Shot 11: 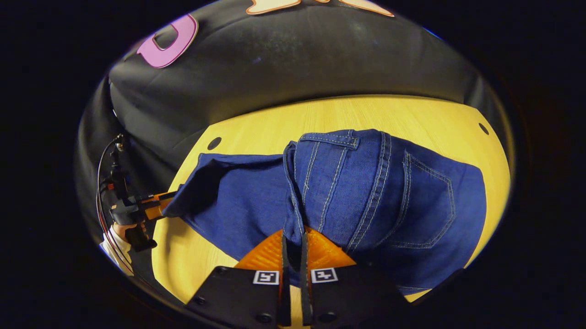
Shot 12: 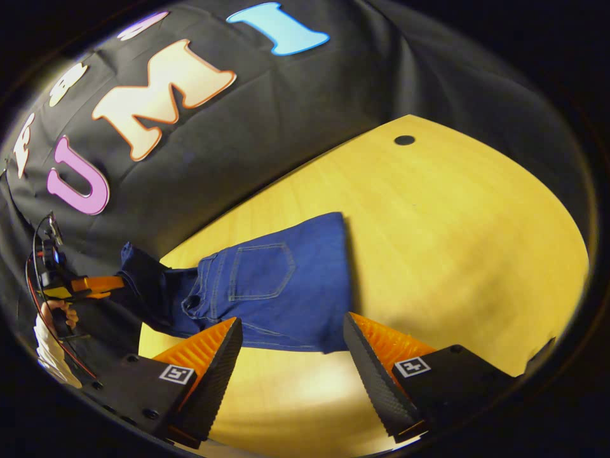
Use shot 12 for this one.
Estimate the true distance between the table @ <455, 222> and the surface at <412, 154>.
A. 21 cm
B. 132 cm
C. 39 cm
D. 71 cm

A

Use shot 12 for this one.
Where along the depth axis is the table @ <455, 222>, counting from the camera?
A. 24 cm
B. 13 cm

A

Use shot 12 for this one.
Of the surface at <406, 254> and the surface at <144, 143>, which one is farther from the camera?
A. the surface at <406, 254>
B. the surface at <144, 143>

B

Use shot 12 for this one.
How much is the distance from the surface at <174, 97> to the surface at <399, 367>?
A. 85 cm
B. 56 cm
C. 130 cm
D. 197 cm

B

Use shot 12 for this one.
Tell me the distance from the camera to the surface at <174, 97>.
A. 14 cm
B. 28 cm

B

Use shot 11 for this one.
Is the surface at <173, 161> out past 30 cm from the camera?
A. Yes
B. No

A

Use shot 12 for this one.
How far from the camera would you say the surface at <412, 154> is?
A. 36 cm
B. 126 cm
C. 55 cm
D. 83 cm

A

